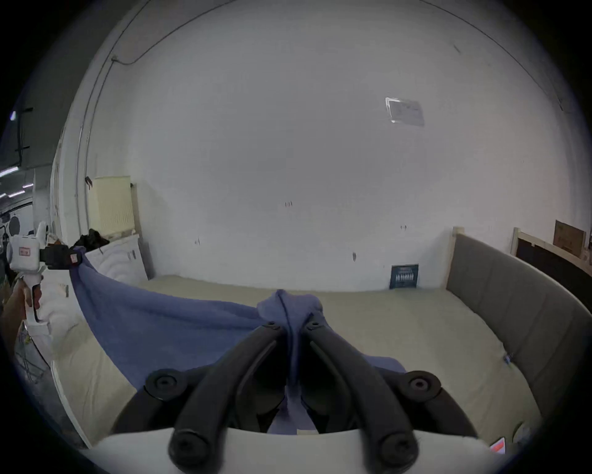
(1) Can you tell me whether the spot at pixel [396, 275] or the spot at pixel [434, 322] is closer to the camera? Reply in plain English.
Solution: Of the two, the spot at pixel [396, 275] and the spot at pixel [434, 322], the one nearest the camera is the spot at pixel [434, 322].
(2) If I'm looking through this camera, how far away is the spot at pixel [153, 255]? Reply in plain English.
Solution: The spot at pixel [153, 255] has a depth from the camera of 117.9 centimetres.
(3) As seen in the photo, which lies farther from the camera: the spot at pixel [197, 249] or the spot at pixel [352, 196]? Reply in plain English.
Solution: As for the spot at pixel [197, 249] and the spot at pixel [352, 196], the farther away is the spot at pixel [197, 249].
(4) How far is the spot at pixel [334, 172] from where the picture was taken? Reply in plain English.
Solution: The z-distance from the camera to the spot at pixel [334, 172] is 81.8 centimetres.
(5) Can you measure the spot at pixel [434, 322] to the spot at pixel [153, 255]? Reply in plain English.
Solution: The actual distance between the spot at pixel [434, 322] and the spot at pixel [153, 255] is close to 193.0 centimetres.
